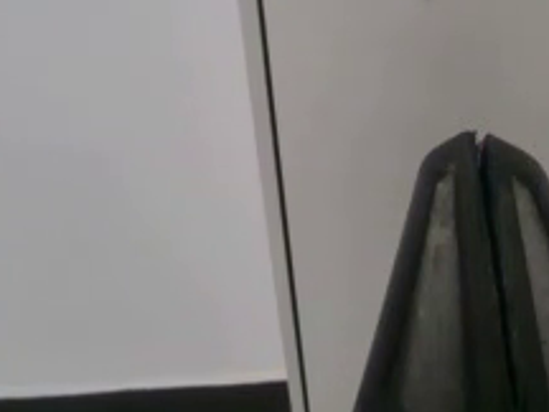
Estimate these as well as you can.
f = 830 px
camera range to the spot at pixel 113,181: 0.894 m
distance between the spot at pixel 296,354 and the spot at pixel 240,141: 0.309 m
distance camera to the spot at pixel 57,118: 0.850 m
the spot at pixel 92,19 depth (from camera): 0.781 m
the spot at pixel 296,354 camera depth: 0.601 m
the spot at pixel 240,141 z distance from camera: 0.854 m
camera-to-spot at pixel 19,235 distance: 0.945 m
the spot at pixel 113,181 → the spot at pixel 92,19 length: 0.182 m
